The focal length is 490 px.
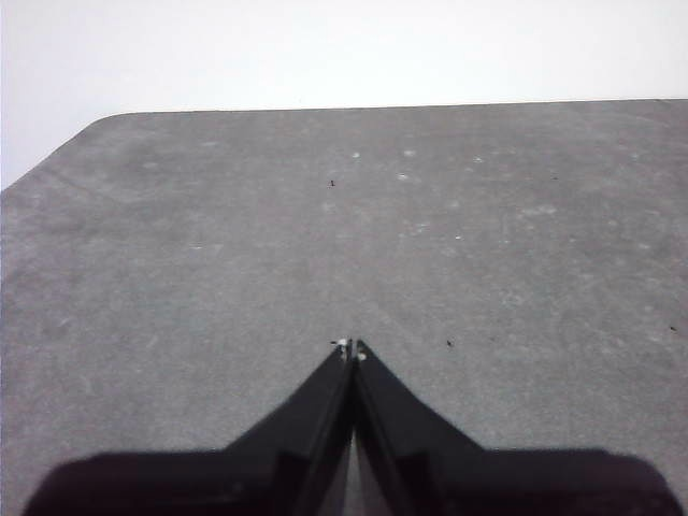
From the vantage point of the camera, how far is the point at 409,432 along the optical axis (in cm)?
8.4

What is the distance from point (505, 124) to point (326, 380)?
0.648 meters

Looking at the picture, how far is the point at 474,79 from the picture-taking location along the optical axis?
748 millimetres

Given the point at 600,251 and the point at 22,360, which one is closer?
the point at 22,360

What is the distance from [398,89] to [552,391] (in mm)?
581

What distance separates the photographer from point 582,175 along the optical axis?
52.5 cm

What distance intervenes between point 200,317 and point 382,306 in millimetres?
125

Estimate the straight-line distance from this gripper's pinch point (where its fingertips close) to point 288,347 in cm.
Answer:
18.3

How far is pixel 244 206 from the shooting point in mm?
477

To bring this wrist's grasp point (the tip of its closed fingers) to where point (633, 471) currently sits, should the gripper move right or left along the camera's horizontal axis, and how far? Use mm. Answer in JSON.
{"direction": "right", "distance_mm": 31}

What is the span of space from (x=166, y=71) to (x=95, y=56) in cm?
9.8

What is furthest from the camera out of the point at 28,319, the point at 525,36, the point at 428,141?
the point at 525,36

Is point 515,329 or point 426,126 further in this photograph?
point 426,126

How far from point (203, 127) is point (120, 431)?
0.517 meters

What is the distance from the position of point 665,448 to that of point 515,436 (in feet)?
0.239

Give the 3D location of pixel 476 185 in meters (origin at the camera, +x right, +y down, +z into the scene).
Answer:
(0.130, -0.076, 0.510)

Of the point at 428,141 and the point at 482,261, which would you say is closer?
the point at 482,261

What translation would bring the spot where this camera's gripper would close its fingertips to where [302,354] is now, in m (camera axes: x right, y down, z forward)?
(-0.031, 0.033, 0.171)

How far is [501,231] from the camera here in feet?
1.404

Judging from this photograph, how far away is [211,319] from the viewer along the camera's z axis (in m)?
0.334

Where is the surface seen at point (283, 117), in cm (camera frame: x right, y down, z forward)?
(-10.1, -20.7, 71.9)

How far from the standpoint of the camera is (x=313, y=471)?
77 mm

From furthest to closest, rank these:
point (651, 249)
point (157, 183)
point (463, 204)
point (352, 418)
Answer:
point (157, 183) > point (463, 204) > point (651, 249) > point (352, 418)

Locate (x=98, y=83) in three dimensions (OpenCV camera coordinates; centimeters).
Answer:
(-37.4, -25.9, 72.4)

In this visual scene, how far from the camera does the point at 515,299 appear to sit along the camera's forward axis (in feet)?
1.136

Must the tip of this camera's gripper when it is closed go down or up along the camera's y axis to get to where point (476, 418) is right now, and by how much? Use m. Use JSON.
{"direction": "down", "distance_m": 0.059}

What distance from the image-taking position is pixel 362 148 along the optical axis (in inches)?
23.80
